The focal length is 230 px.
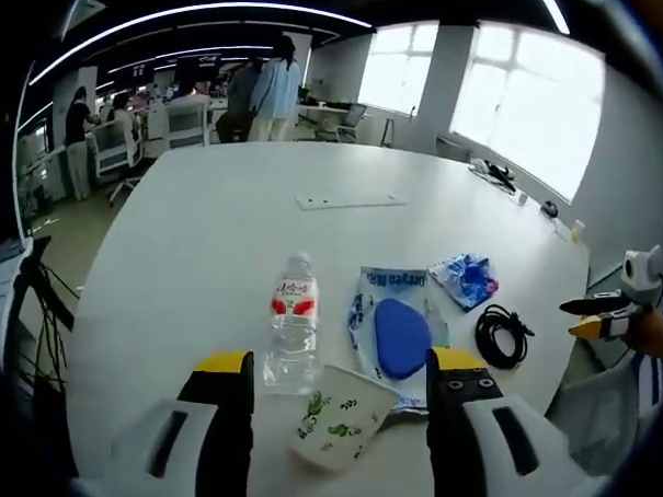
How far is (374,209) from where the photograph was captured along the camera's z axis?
1.734ft

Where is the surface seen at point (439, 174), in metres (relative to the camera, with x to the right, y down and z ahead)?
(0.501, -0.346, 0.952)

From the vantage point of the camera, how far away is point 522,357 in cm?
23.9

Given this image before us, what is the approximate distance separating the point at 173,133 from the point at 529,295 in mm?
2802

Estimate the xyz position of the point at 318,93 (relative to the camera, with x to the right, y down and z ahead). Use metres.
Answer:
(-0.393, -4.164, 5.200)

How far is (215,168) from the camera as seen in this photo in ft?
1.977

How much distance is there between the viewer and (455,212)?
0.618 meters

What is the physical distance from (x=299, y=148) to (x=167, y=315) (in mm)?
792

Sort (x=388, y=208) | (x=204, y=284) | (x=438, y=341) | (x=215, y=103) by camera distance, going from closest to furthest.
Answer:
(x=438, y=341) → (x=204, y=284) → (x=388, y=208) → (x=215, y=103)

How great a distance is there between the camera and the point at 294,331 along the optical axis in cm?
20.4

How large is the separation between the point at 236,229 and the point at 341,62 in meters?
5.929

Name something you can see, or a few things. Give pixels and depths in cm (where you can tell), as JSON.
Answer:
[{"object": "white table", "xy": [202, 220], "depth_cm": 39.6}, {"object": "coiled black cable", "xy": [501, 335]}, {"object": "thin white strip", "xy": [350, 200], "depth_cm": 54.2}, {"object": "clear water bottle", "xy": [293, 331]}, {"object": "paper cup", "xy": [339, 423], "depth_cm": 13.1}, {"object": "small blue packet", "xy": [468, 279], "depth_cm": 36.1}]

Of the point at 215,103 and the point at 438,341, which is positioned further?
the point at 215,103

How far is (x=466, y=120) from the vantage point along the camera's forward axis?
2217mm

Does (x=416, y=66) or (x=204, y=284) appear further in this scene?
(x=416, y=66)

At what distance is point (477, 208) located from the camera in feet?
2.309

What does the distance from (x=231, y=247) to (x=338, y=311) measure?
19.9cm

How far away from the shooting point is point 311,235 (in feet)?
1.338
